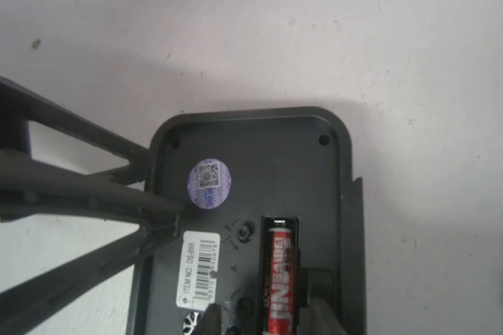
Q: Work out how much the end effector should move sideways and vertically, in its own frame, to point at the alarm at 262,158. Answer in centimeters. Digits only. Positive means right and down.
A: [+1.0, -3.8]
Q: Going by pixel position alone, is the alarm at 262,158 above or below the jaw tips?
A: above
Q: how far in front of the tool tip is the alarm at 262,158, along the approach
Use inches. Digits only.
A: 2.0
